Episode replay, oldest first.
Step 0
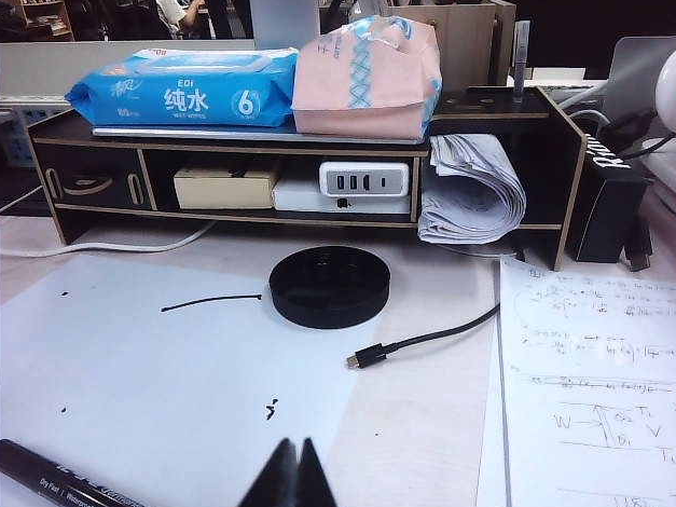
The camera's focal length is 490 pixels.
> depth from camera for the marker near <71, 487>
24.6 cm.
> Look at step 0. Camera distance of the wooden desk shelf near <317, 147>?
41.1 cm.
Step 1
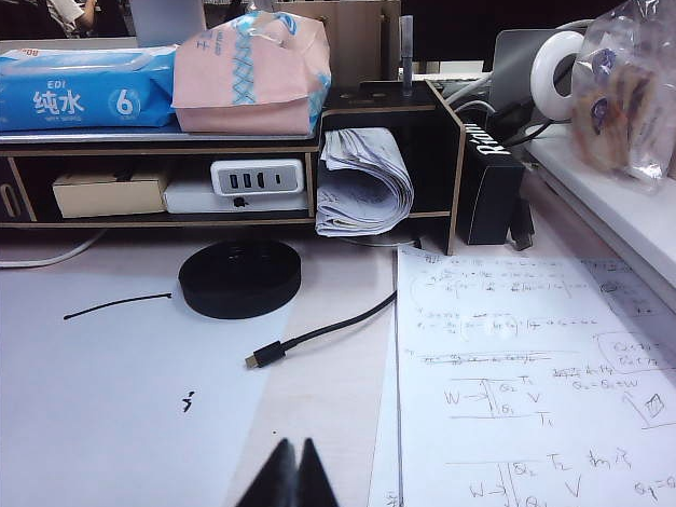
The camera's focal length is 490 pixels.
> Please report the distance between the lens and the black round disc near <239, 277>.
40.8 cm.
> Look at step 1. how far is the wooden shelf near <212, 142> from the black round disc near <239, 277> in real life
11.3 cm.
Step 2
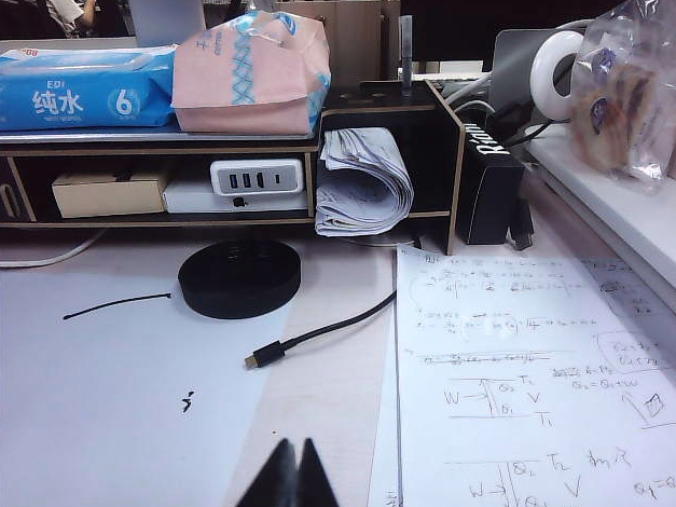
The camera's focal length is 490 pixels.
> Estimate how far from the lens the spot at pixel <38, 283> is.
42.7 cm.
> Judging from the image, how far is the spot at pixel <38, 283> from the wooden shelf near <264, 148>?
22.7 cm.
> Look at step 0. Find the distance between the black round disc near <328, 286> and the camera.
40.0 cm.
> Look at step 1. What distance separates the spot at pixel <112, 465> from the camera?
27.0 cm.
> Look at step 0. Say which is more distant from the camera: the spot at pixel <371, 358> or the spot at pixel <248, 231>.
The spot at pixel <248, 231>.
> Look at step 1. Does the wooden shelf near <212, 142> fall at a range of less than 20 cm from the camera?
No.
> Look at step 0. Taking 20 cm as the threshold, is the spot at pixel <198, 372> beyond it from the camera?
Yes.
